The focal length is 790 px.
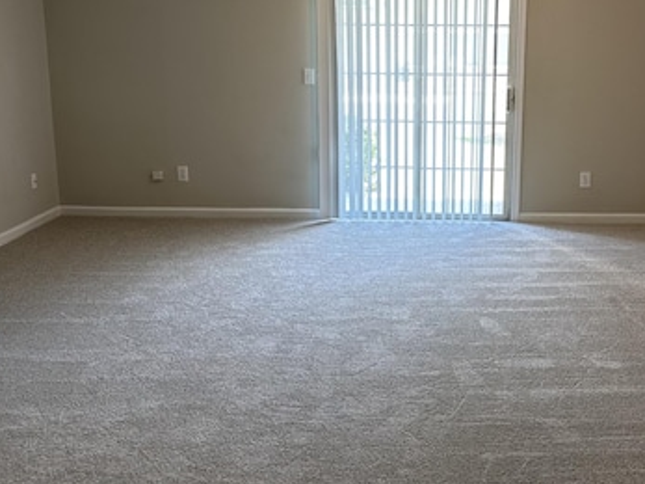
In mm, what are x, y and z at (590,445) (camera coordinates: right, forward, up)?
(976, 2813, -744)

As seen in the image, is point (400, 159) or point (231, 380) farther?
point (400, 159)

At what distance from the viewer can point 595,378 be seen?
3.33 m

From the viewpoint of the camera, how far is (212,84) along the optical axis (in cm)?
603

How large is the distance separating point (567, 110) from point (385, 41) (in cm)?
146

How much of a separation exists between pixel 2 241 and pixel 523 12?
3991 mm

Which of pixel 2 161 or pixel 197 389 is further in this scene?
pixel 2 161

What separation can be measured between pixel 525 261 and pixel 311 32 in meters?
2.33

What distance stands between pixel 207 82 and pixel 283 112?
610 millimetres

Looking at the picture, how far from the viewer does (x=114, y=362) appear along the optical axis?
376cm

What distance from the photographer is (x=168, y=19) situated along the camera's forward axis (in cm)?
594

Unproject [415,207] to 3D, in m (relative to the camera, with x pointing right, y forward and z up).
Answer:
(0.72, 6.05, 0.27)

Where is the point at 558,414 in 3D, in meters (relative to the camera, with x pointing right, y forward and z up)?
(0.93, 3.05, -0.68)

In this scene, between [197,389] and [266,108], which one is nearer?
[197,389]

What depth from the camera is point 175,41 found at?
5979mm

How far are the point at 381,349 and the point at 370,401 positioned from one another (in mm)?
527

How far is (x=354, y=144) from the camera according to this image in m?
5.98

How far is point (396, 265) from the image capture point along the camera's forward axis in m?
4.99

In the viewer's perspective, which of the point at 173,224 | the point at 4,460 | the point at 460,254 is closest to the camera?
the point at 4,460

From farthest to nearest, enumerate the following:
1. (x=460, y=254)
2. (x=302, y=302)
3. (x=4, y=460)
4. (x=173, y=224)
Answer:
(x=173, y=224)
(x=460, y=254)
(x=302, y=302)
(x=4, y=460)

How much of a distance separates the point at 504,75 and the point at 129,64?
2815mm

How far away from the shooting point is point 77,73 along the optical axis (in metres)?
6.15

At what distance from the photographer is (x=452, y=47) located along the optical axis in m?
5.68
